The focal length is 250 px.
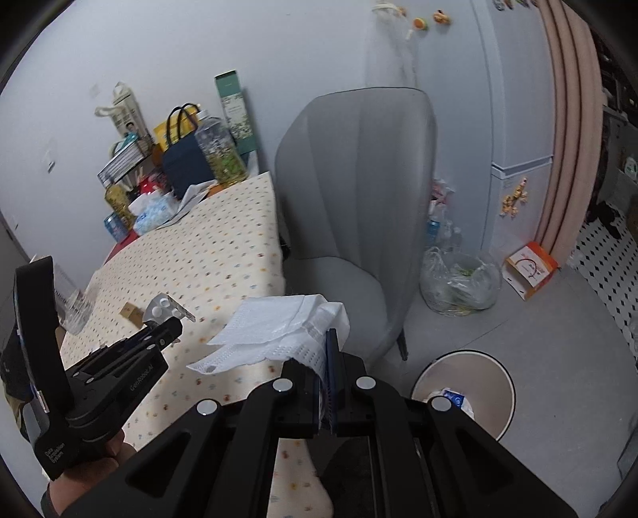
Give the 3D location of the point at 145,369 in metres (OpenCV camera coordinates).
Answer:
(-0.103, 0.057, 0.111)

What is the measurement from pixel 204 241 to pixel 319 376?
0.420 meters

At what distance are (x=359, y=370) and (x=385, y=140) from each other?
44.6 centimetres

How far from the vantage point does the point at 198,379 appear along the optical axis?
0.227 metres

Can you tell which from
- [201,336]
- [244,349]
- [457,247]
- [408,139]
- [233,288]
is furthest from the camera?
[457,247]

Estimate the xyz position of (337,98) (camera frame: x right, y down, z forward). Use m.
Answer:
(0.045, -0.433, 0.494)

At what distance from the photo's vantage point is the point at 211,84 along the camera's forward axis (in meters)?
0.692

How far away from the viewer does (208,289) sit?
327mm

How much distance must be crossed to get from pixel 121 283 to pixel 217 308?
0.373 meters

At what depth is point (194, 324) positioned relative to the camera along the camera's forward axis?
0.287m

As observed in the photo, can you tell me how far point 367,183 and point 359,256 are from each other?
224mm

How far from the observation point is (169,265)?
16.35 inches

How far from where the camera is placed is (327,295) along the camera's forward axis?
0.652 metres

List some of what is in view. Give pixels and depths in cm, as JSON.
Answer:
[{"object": "bin", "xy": [465, 393], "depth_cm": 54.5}, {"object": "soft tissue", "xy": [287, 323], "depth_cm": 12.0}]

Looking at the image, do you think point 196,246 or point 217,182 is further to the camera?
point 217,182

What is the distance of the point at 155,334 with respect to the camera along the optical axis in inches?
6.54

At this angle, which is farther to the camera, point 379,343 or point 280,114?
point 280,114

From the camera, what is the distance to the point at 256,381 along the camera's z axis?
213 millimetres
